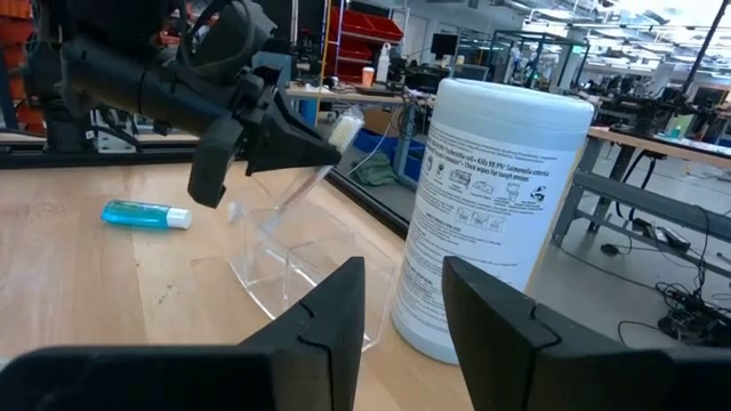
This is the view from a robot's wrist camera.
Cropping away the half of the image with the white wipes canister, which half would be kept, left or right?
left
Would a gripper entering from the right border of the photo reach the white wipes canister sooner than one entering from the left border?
yes
